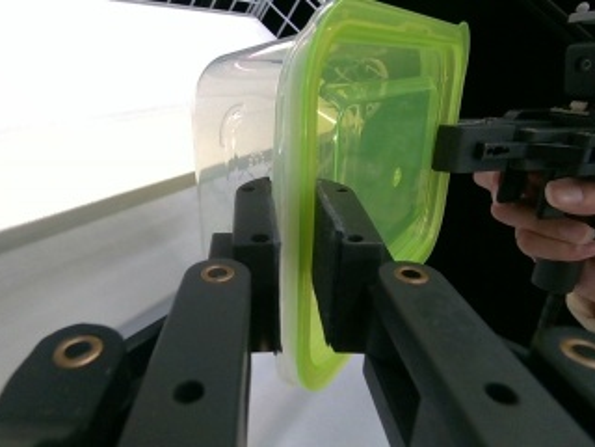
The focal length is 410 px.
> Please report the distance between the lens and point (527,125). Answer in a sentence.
From where the picture was taken, point (527,125) is about 245 millimetres away.
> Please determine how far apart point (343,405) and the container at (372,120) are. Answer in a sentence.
The Euclidean distance from point (343,405) to the container at (372,120) measures 333 millimetres.
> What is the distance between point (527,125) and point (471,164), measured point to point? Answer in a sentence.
The distance of point (527,125) from point (471,164) is about 60 millimetres.
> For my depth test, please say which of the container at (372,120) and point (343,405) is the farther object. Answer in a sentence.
Of the container at (372,120) and point (343,405), the camera is farther from point (343,405).
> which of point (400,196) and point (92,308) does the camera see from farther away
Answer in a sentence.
Looking at point (400,196) and point (92,308), the one further back is point (92,308).
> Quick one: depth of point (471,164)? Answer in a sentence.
Point (471,164) is at a depth of 214 millimetres.
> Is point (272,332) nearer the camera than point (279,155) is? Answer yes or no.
Yes.
